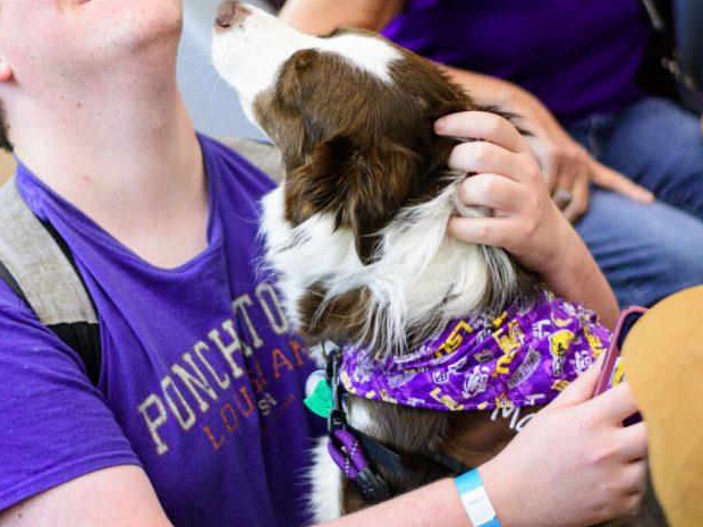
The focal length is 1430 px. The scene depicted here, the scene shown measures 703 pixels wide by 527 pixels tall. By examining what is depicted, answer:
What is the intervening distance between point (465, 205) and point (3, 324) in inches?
18.3

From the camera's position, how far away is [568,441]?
1.13 metres

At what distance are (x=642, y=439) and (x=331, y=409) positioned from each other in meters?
0.46

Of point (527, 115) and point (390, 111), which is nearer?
point (390, 111)

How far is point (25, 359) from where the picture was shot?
128 cm

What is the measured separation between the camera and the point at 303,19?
6.78 ft

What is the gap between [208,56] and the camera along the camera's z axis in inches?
90.4

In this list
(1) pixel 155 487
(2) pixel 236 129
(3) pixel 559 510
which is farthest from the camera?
(2) pixel 236 129

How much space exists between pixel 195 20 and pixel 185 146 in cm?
92

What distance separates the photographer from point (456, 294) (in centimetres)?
141

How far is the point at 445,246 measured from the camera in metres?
1.42

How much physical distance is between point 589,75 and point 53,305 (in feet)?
4.06

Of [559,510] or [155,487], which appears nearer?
[559,510]

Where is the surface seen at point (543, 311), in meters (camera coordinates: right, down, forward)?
(0.19, 0.05, 1.44)

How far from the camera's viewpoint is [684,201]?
2366mm

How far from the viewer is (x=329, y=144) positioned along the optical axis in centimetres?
141

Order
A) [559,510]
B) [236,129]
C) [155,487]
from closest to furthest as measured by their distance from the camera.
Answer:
[559,510] < [155,487] < [236,129]

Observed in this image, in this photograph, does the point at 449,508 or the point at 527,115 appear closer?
the point at 449,508

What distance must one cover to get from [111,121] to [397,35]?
885 mm

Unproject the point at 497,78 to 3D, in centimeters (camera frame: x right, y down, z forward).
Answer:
(23, -29, 225)

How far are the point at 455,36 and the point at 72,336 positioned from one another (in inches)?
41.8

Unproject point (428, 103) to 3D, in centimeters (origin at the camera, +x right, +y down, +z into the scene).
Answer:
(8, -16, 146)

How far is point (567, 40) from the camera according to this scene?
7.44 feet
